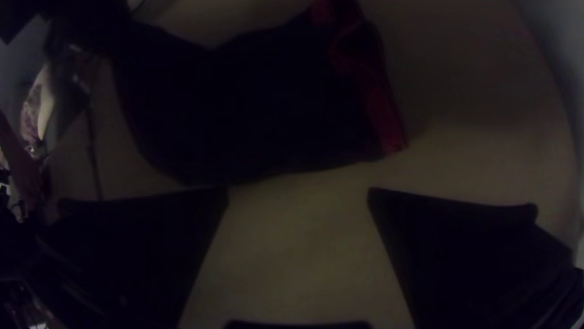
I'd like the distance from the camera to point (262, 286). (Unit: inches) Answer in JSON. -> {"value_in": 8.8}
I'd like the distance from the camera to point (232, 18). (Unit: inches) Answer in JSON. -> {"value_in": 9.5}
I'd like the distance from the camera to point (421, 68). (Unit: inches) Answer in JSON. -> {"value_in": 8.1}
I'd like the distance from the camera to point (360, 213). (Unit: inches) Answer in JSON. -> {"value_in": 8.3}
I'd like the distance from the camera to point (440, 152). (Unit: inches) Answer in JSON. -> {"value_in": 7.9}
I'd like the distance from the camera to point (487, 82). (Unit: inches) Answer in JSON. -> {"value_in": 7.5}
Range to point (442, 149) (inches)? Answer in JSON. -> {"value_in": 7.9}
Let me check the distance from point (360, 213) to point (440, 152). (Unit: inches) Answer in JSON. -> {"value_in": 4.1}
